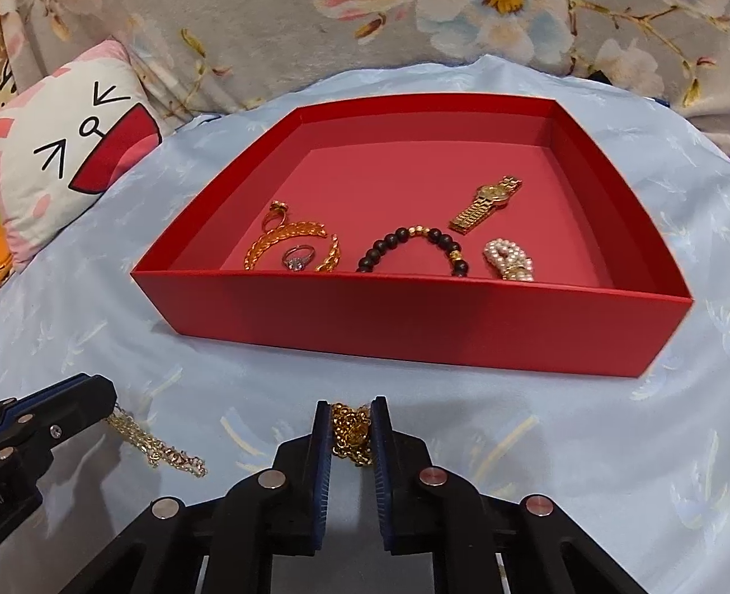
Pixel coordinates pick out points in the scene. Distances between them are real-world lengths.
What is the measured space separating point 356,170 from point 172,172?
268 mm

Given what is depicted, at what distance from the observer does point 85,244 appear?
1.037 feet

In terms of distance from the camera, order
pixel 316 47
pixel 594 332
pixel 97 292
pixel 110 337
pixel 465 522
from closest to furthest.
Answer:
pixel 465 522
pixel 594 332
pixel 110 337
pixel 97 292
pixel 316 47

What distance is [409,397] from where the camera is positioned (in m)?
0.13

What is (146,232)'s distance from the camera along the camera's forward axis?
285 mm

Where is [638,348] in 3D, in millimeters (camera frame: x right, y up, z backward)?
(105, -17, -101)

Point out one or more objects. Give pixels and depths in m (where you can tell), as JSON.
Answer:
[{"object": "floral blanket", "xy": [461, 12]}, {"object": "dark bead bracelet", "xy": [412, 243]}, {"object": "gold chain bracelet", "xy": [350, 431]}, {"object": "gold watch", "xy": [486, 201], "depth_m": 0.204}, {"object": "red box", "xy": [405, 331], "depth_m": 0.126}]

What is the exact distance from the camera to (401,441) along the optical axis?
0.304 ft

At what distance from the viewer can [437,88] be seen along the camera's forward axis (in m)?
0.36

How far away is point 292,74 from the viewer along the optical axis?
47.6 cm

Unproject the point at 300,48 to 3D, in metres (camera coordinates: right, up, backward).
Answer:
(-0.095, 0.391, -0.433)

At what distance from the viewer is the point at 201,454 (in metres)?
0.12

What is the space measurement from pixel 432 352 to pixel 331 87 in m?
0.47

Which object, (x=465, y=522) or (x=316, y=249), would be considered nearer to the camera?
(x=465, y=522)

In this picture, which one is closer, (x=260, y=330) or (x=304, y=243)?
(x=260, y=330)

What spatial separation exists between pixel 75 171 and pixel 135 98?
0.17m

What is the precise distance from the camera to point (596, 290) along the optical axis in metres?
0.09

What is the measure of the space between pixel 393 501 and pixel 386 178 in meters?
0.23
